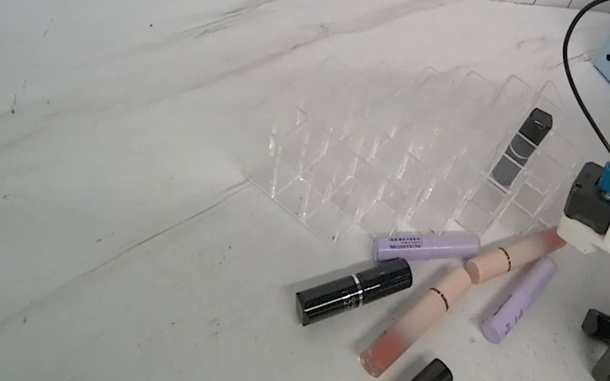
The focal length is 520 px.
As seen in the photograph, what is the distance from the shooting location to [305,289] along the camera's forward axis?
0.345m

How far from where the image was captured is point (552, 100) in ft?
1.626

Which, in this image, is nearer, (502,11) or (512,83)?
(512,83)

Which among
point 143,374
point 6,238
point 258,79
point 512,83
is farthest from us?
point 512,83

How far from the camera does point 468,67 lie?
49.8cm

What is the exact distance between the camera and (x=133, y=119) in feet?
1.356

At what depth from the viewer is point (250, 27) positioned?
1.569ft

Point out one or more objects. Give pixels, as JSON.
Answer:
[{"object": "clear organizer", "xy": [403, 155]}]

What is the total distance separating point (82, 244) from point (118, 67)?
0.454ft

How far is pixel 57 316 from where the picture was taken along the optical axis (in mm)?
339

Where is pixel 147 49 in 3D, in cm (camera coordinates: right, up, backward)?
(-11.6, 10.6, -44.9)

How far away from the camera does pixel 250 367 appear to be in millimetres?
333

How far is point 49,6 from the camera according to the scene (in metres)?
0.457

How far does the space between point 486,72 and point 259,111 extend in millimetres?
236

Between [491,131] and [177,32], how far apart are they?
283mm

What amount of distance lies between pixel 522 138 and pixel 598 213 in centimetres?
11.6

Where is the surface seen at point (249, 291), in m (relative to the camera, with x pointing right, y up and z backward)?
(-0.029, -0.059, -0.356)

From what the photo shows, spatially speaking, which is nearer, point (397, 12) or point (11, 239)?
point (11, 239)
